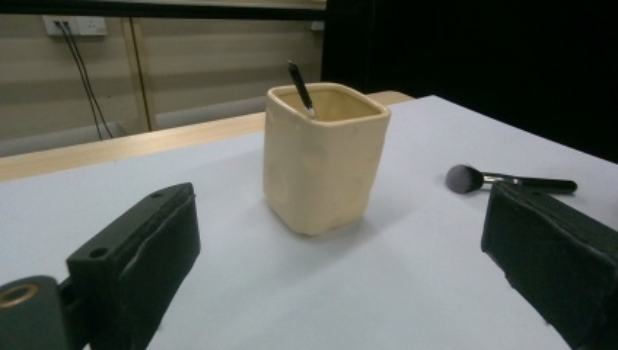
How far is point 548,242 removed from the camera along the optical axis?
0.071 m

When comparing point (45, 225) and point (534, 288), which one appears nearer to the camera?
point (534, 288)

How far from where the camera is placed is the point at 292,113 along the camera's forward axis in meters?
0.223

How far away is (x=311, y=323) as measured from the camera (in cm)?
20.8

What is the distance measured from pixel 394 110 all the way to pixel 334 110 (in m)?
0.300

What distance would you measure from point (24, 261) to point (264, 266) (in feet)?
0.553

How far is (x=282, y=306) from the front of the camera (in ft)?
0.706

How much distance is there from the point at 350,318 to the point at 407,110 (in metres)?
0.444

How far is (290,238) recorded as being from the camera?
0.271 meters

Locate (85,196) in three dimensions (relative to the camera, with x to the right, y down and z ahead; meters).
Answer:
(-0.204, 0.019, 0.285)

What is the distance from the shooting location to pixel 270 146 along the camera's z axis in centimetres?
26.1

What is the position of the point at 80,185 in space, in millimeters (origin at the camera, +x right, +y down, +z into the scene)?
(-216, 10, 296)

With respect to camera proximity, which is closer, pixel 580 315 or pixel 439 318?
pixel 580 315

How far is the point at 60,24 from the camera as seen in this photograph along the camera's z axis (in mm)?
1030

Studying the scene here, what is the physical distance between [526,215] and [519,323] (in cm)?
20.2

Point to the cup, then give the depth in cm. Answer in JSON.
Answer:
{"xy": [321, 155], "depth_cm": 22.3}

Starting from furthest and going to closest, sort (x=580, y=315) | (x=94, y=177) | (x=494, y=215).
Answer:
(x=94, y=177) → (x=494, y=215) → (x=580, y=315)

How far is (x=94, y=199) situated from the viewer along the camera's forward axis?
28.3 centimetres
